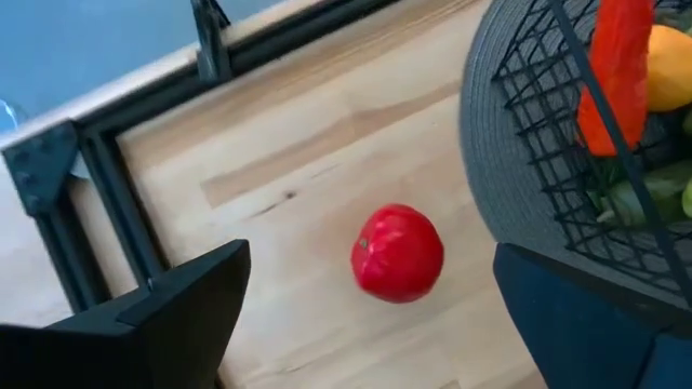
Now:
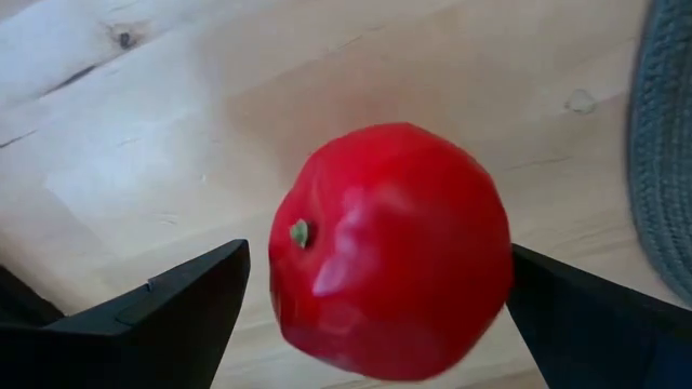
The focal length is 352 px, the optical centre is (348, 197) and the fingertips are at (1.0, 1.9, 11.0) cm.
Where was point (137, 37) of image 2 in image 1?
[294, 194]
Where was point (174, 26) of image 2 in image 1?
[308, 190]
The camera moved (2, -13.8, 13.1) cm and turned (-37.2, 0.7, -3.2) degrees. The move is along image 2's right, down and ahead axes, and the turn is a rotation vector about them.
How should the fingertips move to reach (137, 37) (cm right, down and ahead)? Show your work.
Match in image 1: (294, 194)
Lens distortion: small
Corrected for the turn = (294, 194) rotated by (37.2, -0.7, 3.2) degrees = (282, -80)
Disparity in x = 282 − 137 = 145 px
Pixels from centre = 282 − 348 = -66 px
Depth = (focal length × move right − pixels from centre × move ahead) ÷ disparity = (352 × 2 − (-66) × 13.1) ÷ 145 = (704 − (-864.6)) ÷ 145 = 1568.6 ÷ 145 = 10.8 cm
Right of the camera ≈ -6.6 cm
Down from the camera ≈ -5.0 cm
Offset = (right, down, depth) − fingertips = (-6.6, -5.0, 10.8) − (1.0, 1.9, 11.0) = (-7.6, -6.9, -0.2) cm
Between the fingers? no
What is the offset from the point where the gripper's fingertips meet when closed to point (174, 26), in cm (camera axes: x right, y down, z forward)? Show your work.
Match in image 1: (308, 190)
Lens distortion: small
Corrected for the turn = (308, 190) rotated by (37.2, -0.7, 3.2) degrees = (300, -85)
Disparity in x = 300 − 174 = 126 px
Pixels from centre = 300 − 348 = -48 px
Depth = (focal length × move right − pixels from centre × move ahead) ÷ disparity = (352 × 2 − (-48) × 13.1) ÷ 126 = (704 − (-628.8)) ÷ 126 = 1332.8 ÷ 126 = 10.6 cm
Right of the camera = (x − centre x) × depth ÷ focal length = (174 − 348) × 10.6 ÷ 352 = -5.2 cm
Down from the camera = (y − centre y) × depth ÷ focal length = (26 − 197) × 10.6 ÷ 352 = -5.1 cm
Offset = (right, down, depth) − fingertips = (-5.2, -5.1, 10.6) − (1.0, 1.9, 11.0) = (-6.2, -7.0, -0.4) cm
Between the fingers? no
